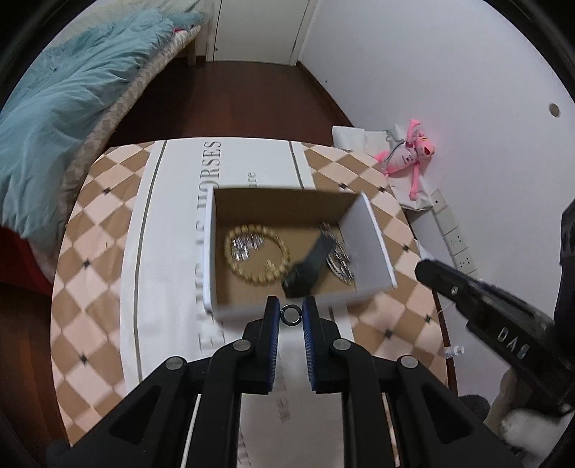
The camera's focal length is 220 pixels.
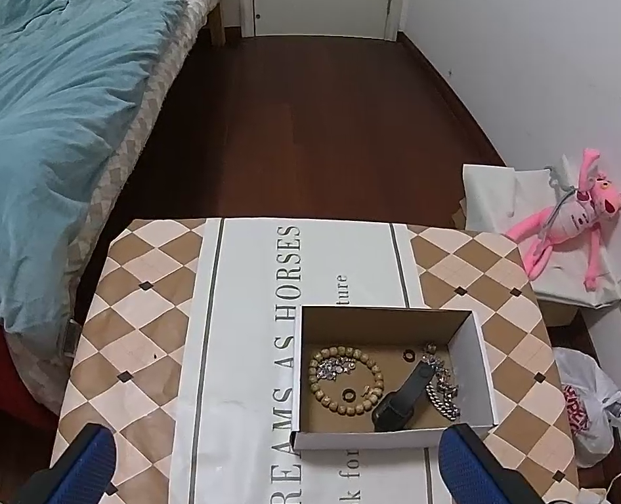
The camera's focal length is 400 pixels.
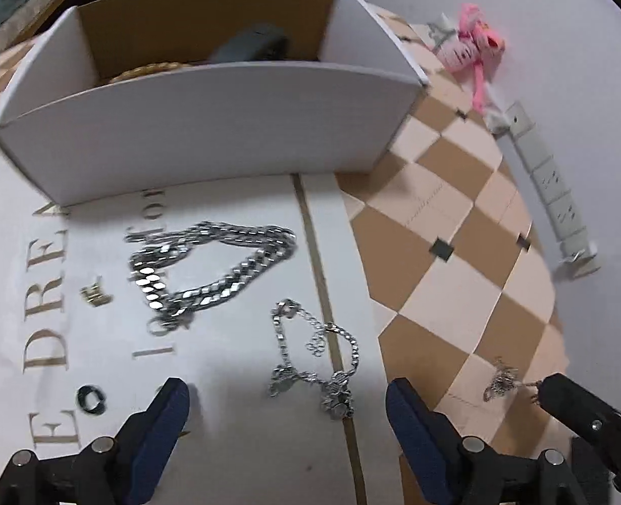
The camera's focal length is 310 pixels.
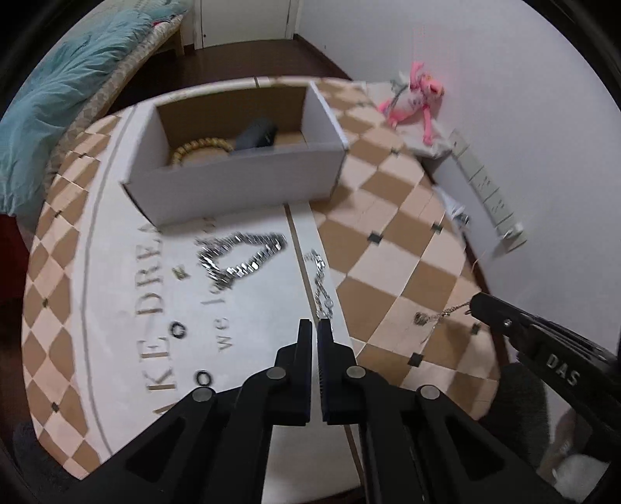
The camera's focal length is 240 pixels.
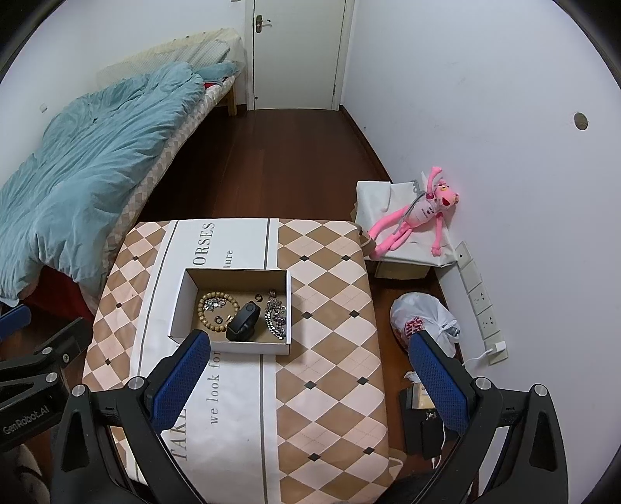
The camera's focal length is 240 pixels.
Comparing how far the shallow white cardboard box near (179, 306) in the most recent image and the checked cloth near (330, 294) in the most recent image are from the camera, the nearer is the shallow white cardboard box.
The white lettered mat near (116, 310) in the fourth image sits 158mm from the camera.
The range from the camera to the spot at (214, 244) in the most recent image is 480mm.
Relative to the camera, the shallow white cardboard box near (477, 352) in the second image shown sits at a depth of 355mm.
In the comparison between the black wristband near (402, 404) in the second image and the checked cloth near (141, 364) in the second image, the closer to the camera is the black wristband.
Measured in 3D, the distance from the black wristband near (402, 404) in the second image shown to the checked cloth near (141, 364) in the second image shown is 270mm.
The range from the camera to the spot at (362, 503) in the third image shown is 108mm.
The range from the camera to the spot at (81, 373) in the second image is 375mm.
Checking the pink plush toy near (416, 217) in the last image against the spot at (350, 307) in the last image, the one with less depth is the spot at (350, 307) in the last image.
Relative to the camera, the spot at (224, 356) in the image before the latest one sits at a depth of 165mm.
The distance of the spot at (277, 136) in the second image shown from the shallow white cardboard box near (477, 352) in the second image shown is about 1249mm.
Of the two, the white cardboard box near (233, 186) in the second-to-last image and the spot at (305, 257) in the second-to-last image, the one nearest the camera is the white cardboard box near (233, 186) in the second-to-last image.
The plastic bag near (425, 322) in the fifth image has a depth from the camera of 693mm.
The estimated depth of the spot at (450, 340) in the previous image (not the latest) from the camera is 197mm.
